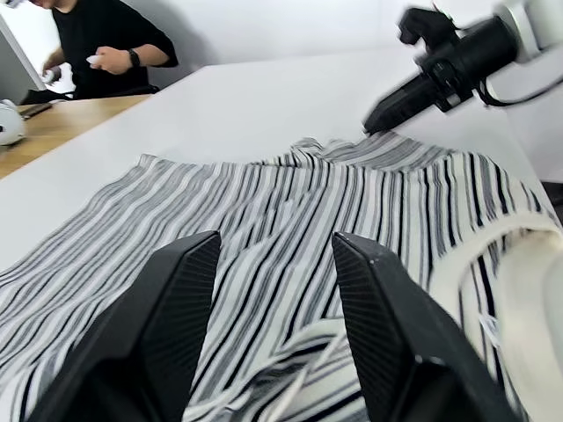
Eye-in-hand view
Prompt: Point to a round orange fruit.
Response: I can't find the round orange fruit in this picture.

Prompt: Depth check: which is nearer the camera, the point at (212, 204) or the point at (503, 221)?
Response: The point at (503, 221).

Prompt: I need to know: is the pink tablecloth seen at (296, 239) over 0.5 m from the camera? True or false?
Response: The camera can't see the pink tablecloth from here.

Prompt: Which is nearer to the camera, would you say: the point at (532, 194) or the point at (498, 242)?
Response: The nearer one is the point at (498, 242).

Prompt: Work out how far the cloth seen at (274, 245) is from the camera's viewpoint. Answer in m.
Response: 0.215 m from the camera.

